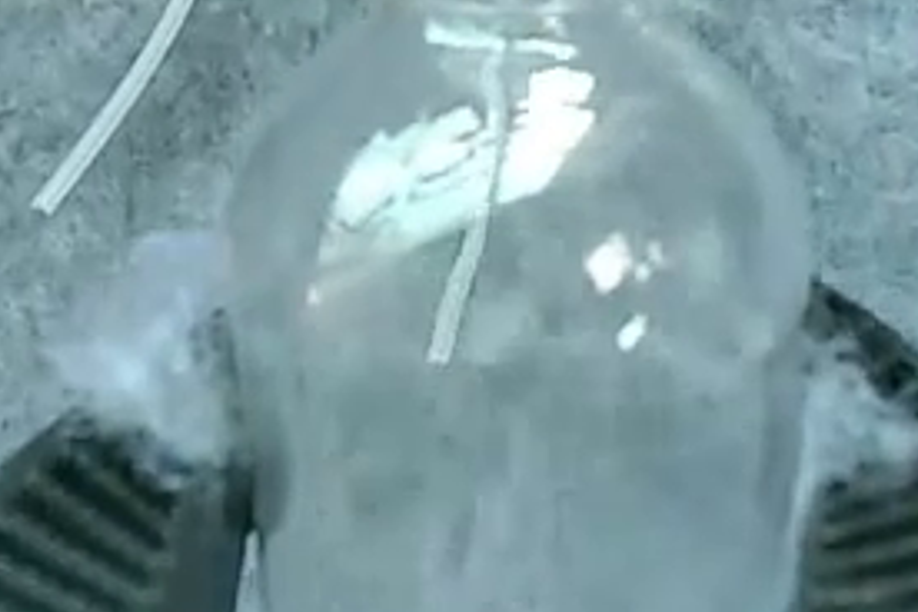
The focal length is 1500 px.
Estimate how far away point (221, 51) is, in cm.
22.7
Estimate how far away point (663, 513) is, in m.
0.100
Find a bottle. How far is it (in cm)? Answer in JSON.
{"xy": [520, 247], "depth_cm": 9.7}
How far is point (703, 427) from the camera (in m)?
0.100
